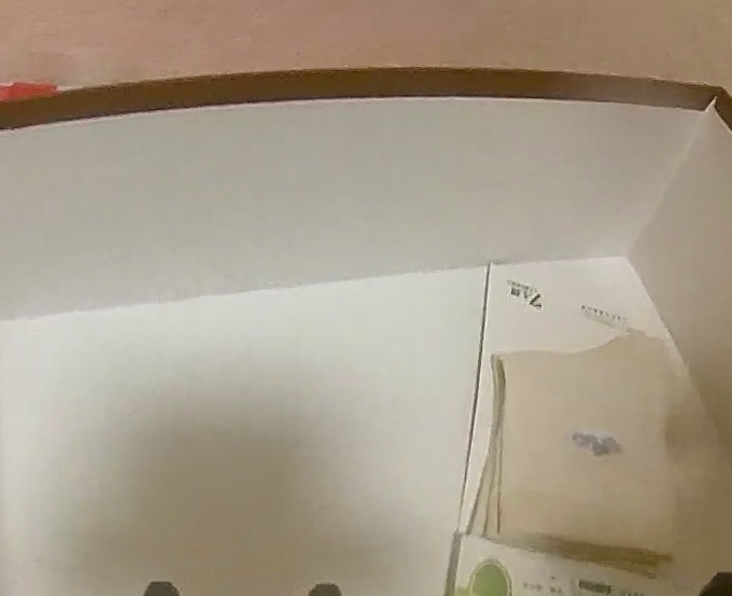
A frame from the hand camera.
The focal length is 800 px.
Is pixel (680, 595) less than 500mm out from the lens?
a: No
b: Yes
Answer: b
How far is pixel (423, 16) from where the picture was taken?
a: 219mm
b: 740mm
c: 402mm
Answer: c
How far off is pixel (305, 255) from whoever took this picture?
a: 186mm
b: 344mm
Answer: b
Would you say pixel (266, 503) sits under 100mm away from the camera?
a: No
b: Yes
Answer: a
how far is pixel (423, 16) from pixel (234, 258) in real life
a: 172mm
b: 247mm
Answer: a
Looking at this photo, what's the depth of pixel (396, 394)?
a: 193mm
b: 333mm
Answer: b
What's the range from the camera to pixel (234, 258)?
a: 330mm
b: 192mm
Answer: a
